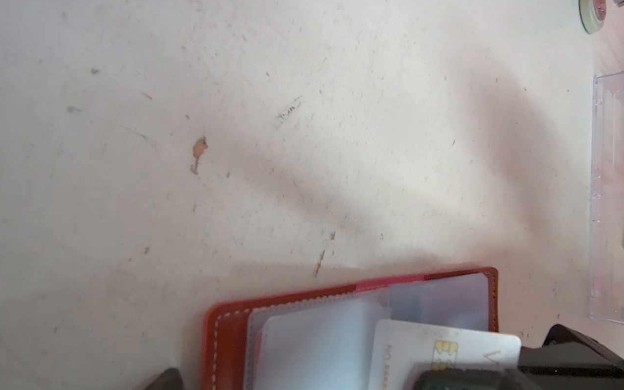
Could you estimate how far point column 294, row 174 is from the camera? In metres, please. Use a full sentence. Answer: Along the camera's viewing axis, point column 294, row 174 is 0.120 metres out.
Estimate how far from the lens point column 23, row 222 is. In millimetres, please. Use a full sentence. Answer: Point column 23, row 222 has a depth from the camera of 85 millimetres.
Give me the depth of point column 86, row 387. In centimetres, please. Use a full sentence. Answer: Point column 86, row 387 is at a depth of 9.0 centimetres.
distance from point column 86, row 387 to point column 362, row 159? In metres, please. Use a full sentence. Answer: Point column 362, row 159 lies at a distance from point column 86, row 387 of about 0.110 metres.
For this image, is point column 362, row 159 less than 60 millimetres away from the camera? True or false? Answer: false
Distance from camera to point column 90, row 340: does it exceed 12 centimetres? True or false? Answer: false
